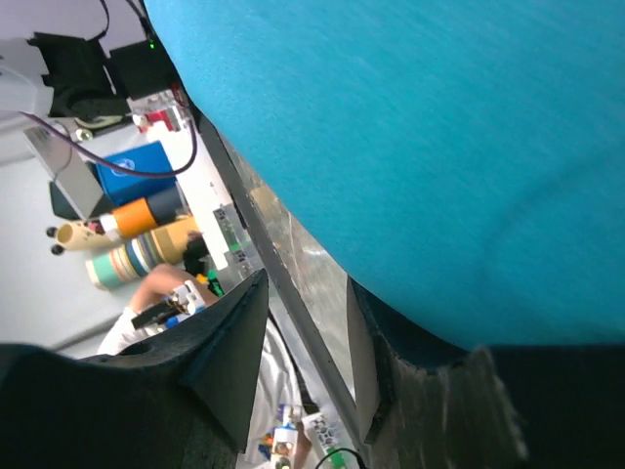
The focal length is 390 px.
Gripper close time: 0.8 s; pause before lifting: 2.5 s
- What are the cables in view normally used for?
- They normally carry power or data between devices.
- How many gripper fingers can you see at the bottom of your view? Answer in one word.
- Two
- Give me the depth of the spot at (139, 191). Use a full sentence.
- Seen from the camera, the spot at (139, 191) lies at a depth of 278.2 centimetres.
- Compare the depth of the point at (439, 147) and the spot at (18, 250). Which is farther? Use a full sentence.
- From the camera's viewpoint, the farther of the point at (439, 147) and the spot at (18, 250) is the spot at (18, 250).
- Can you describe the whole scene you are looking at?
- A smooth teal surface fills much of the view, and your dark gripper fingers reach in from the bottom edge. To the left is a cluttered area with cables, colourful containers, a blue box-like item and part of a person's hand or arm. The view appears tilted on its side.
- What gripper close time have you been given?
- 0.8 s
